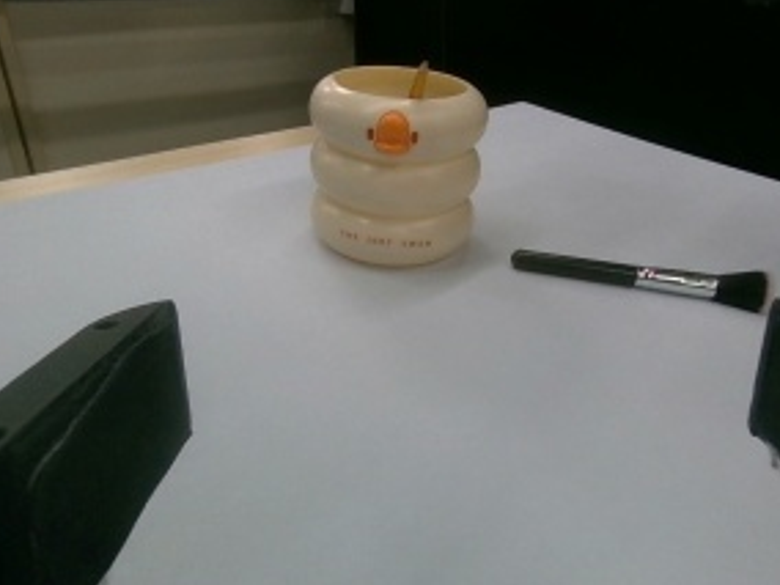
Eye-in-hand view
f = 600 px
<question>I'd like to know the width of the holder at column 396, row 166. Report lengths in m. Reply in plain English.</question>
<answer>Approximately 0.10 m.</answer>
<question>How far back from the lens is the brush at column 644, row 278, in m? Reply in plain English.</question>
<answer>I'd say 0.35 m.</answer>
